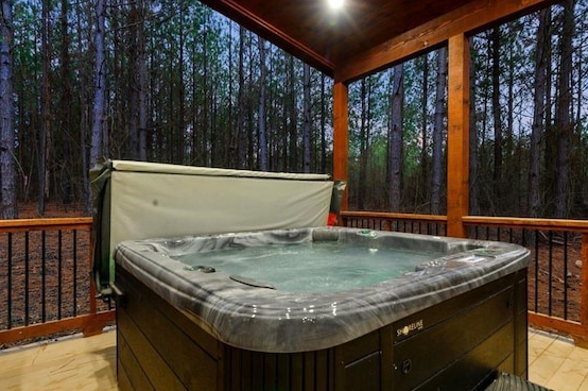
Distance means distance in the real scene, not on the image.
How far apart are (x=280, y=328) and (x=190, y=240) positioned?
5.35 feet

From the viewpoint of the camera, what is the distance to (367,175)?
15884 mm

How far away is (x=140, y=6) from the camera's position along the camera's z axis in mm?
8596

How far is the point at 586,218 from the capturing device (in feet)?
29.2

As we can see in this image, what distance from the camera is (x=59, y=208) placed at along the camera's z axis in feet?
42.6

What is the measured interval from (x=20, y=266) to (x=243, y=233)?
16.8 ft

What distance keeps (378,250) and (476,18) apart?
2.00 meters

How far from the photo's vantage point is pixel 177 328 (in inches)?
38.8

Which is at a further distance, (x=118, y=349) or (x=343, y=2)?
(x=343, y=2)

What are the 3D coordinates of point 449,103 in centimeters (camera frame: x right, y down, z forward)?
(134, -79, 271)

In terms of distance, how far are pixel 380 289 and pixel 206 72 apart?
14196 millimetres

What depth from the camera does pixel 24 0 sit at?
32.9 feet

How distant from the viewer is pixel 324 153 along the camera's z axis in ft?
46.4

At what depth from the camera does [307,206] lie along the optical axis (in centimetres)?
310

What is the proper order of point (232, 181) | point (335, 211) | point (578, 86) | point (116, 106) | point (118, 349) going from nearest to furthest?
1. point (118, 349)
2. point (232, 181)
3. point (335, 211)
4. point (578, 86)
5. point (116, 106)

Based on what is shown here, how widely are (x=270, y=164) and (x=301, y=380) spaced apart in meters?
15.4

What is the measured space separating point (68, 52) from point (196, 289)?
1300 centimetres

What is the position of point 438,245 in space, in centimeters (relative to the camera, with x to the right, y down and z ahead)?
(94, 33, 205)

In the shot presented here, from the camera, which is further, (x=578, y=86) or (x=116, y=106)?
(x=116, y=106)

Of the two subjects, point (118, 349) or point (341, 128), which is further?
point (341, 128)

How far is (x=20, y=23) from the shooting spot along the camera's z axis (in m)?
9.37

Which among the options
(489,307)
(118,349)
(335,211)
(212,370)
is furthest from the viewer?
(335,211)

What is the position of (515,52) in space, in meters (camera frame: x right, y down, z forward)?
(6.05, -3.89, 8.50)
